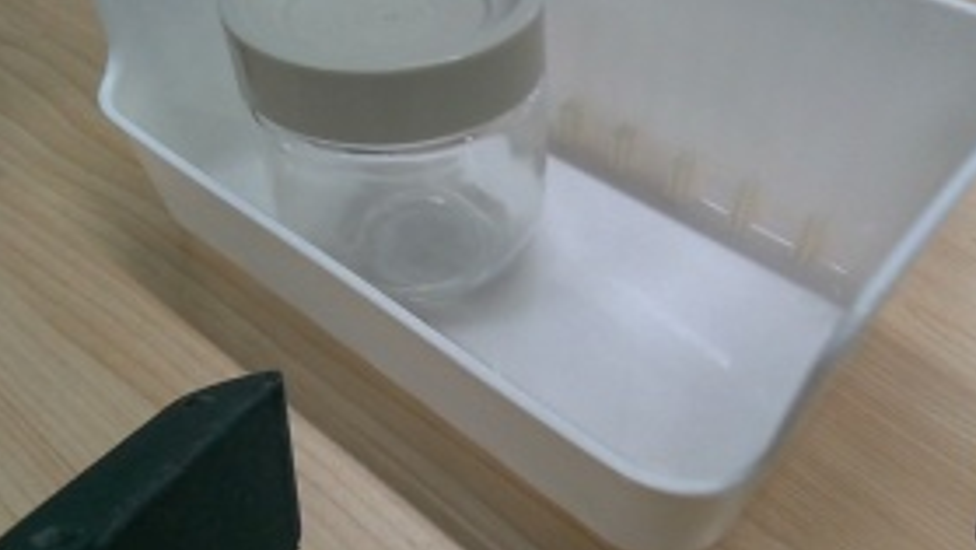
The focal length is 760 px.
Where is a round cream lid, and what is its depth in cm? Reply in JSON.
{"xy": [383, 29], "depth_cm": 18.5}
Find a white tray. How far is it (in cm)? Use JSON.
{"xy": [788, 96], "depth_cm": 22.8}
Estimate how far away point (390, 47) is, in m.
0.176
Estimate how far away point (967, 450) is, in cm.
21.4
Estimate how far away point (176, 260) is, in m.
0.251
